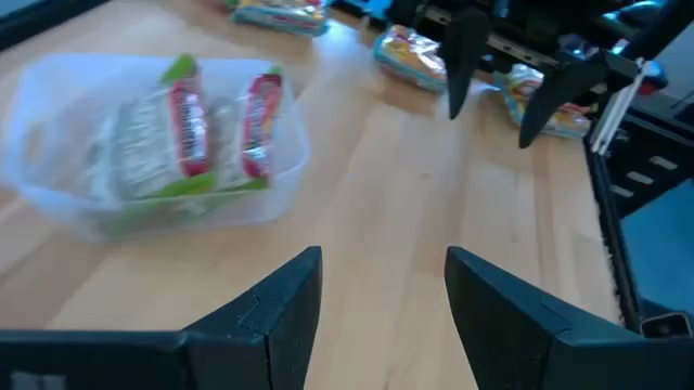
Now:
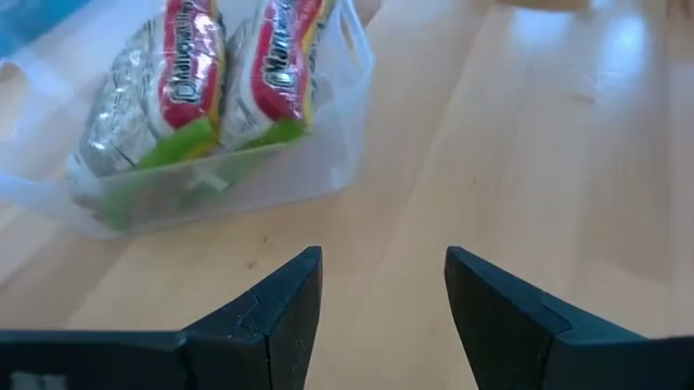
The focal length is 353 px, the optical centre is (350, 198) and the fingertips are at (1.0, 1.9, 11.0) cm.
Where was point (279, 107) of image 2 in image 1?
[259, 171]
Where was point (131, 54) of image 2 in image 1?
[139, 119]
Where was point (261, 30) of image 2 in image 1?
[245, 121]
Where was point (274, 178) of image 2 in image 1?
[233, 207]
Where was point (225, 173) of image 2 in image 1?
[207, 204]
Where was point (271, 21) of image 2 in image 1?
[250, 115]
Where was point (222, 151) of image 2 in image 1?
[211, 191]
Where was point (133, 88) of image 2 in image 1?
[151, 143]
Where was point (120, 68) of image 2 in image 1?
[132, 127]
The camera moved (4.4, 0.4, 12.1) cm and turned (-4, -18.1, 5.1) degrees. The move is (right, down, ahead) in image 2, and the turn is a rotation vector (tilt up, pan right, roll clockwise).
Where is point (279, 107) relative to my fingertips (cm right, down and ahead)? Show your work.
In image 1: (259, 171)
Lens distortion: small
With the camera's turn undone = (259, 171) rotated by (4, 18.1, -5.1) degrees = (369, 150)
Shift in x = 369 - 279 = 90 px
Pixels from centre = 369 - 350 = 19 px
Depth = (focal length * move right - pixels from centre * move ahead) / shift = (353 * 4.4 - 19 * 12.1) / 90 = (1553.2 - 229.9) / 90 = 1323.3 / 90 = 14.7 cm
Right of the camera = (x - centre x) * depth / focal length = (279 - 350) * 14.7 / 353 = -3.0 cm
Down from the camera = (y - centre y) * depth / focal length = (107 - 198) * 14.7 / 353 = -3.8 cm
Offset = (right, down, depth) - fingertips = (-3.0, -3.8, 14.7) - (1.0, 1.9, 11.0) = (-4.0, -5.7, 3.7) cm
Is that point where the fingertips would close? no
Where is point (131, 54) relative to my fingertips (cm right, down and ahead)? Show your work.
In image 1: (139, 119)
Lens distortion: small
With the camera's turn undone = (139, 119) rotated by (4, 18.1, -5.1) degrees = (262, 117)
Shift in x = 262 - 131 = 131 px
Pixels from centre = 262 - 350 = -88 px
Depth = (focal length * move right - pixels from centre * move ahead) / shift = (353 * 4.4 - (-88) * 12.1) / 131 = (1553.2 - (-1064.8)) / 131 = 2618 / 131 = 20.0 cm
Right of the camera: about -12.6 cm
Down from the camera: about -8.2 cm
Offset = (right, down, depth) - fingertips = (-12.6, -8.2, 20.0) - (1.0, 1.9, 11.0) = (-13.6, -10.1, 9.0) cm
Is that point where the fingertips would close? no
